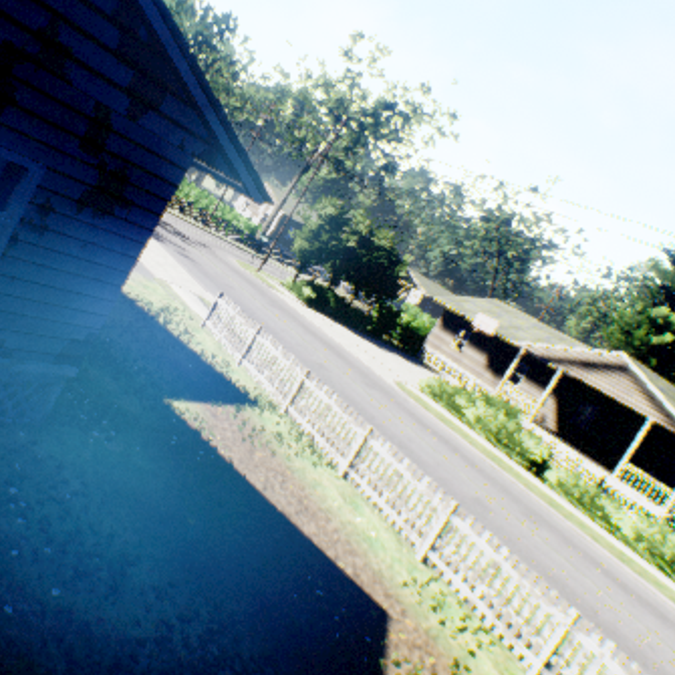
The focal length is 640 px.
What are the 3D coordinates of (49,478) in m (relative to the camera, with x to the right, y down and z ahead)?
(-3.66, 1.78, 7.95)

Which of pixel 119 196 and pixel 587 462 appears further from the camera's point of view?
pixel 587 462

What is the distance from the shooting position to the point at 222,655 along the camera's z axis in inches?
278

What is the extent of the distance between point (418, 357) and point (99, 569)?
44.6m

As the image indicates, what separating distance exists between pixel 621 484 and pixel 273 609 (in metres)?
30.3

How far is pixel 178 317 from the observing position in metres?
19.5

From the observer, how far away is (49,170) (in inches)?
266

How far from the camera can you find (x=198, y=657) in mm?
6884

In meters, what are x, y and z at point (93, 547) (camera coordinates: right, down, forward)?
(-2.81, 2.38, 7.36)

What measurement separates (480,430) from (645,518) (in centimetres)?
681

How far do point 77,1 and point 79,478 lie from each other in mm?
5911

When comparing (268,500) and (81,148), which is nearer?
(81,148)

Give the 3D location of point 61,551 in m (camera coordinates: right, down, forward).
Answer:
(-3.01, 2.30, 6.91)

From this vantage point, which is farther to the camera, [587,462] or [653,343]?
[653,343]

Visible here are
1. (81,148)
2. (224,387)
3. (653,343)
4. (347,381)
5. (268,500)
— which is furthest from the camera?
(653,343)

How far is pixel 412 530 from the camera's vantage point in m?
13.4

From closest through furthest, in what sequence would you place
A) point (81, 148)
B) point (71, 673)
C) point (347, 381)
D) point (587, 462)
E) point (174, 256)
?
1. point (71, 673)
2. point (81, 148)
3. point (347, 381)
4. point (174, 256)
5. point (587, 462)

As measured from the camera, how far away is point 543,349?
3959 centimetres

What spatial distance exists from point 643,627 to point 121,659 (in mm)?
15413

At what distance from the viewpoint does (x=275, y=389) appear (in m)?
17.0

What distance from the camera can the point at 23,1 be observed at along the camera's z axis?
551cm

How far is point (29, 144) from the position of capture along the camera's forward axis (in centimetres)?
638

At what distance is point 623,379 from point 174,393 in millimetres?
29085
